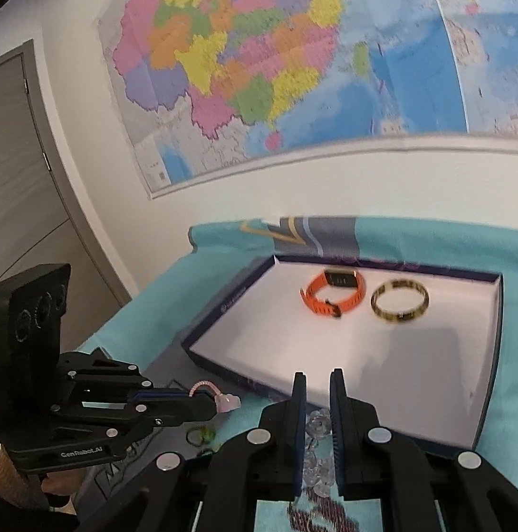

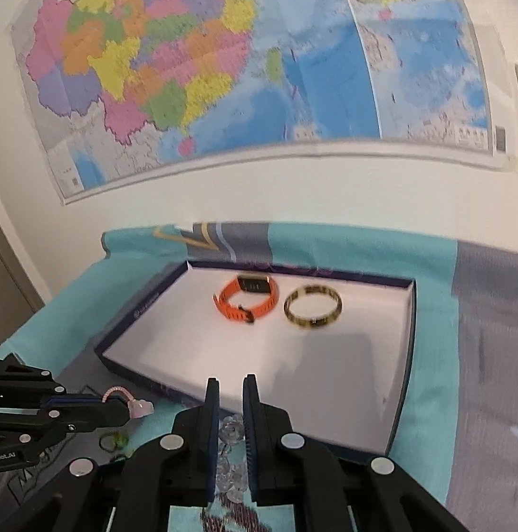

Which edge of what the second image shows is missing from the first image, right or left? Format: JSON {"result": "right"}
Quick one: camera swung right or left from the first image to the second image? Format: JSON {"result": "right"}
